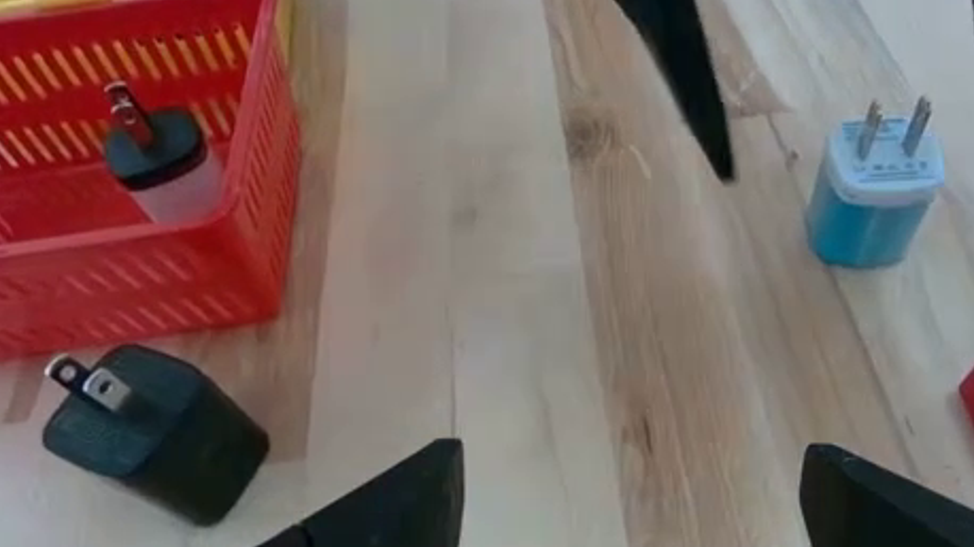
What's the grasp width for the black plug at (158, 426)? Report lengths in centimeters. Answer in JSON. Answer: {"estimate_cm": 3.2}
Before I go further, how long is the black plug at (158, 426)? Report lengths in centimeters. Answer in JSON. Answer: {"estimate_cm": 5.5}
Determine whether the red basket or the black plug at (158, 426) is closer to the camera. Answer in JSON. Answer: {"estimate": "black plug"}
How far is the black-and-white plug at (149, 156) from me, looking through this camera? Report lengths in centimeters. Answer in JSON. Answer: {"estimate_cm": 21.9}
